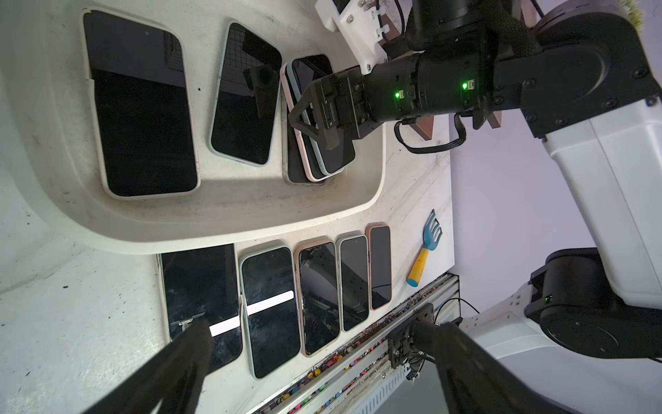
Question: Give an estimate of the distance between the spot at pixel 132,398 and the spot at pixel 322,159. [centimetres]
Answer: Somewhere around 29.5 centimeters.

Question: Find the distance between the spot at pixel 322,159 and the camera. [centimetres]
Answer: Somewhere near 33.0 centimeters.

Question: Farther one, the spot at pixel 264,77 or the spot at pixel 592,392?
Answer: It's the spot at pixel 592,392.

